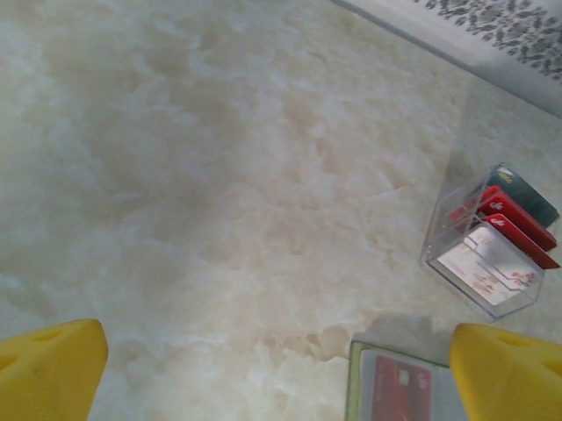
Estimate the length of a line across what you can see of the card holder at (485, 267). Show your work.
Physical size ~ 13.8 cm
Edge pixels: (453, 191), (504, 316)
Size in the image = sqrt((504 - 453)**2 + (316 - 191)**2) = 135 px
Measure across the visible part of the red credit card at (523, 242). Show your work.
Physical size ~ 8.2 cm
Edge pixels: (490, 214), (554, 268)
Size in the image = sqrt((554 - 490)**2 + (268 - 214)**2) = 84 px
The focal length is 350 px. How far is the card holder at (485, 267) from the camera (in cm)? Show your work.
Depth = focal length * physical size / size in the image = 350 * 13.8 / 135 = 35.8 cm
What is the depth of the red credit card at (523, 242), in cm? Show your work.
Depth = focal length * physical size / size in the image = 350 * 8.2 / 84 = 34.2 cm
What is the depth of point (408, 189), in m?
0.380
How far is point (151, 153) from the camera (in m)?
0.267
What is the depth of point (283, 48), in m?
0.377
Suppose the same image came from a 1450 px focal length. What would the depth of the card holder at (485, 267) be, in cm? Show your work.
Depth = focal length * physical size / size in the image = 1450 * 13.8 / 135 = 148.2 cm
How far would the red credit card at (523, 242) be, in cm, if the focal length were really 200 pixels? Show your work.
Depth = focal length * physical size / size in the image = 200 * 8.2 / 84 = 19.5 cm
